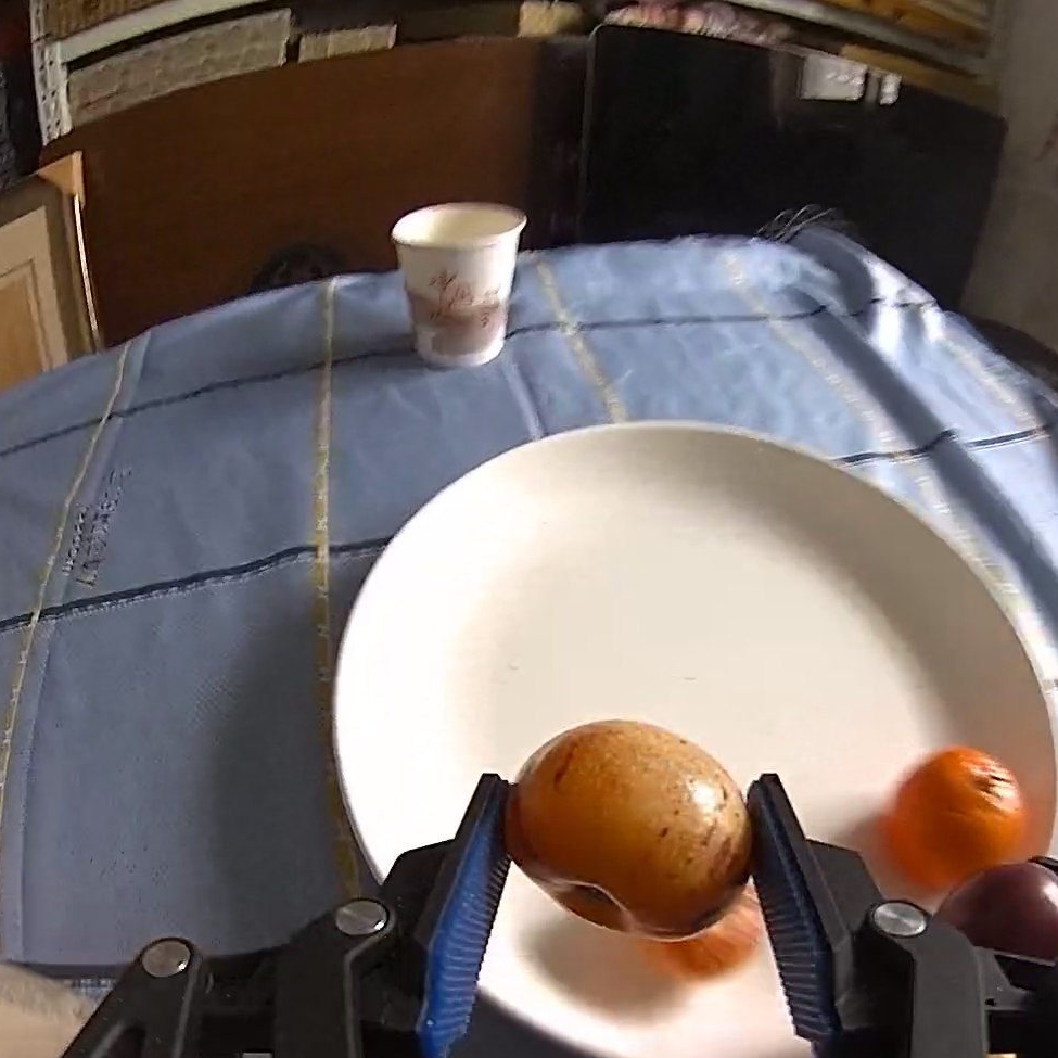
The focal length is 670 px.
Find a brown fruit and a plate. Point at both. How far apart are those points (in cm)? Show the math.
Brown fruit: at (627, 821), depth ≈ 9.8 cm
Plate: at (718, 586), depth ≈ 27.2 cm
Difference across the image ≈ 6.0 cm
Depth difference = 27.2 - 9.8 = 17.4 cm
Total distance = sqrt(difference across the image^2 + depth difference^2) = sqrt(6.0^2 + 17.4^2) = 18.4 cm
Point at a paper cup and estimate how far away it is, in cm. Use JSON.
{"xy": [453, 249], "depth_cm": 29.8}
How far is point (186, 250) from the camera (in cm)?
79.7
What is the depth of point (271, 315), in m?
0.38
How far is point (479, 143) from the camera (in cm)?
88.0
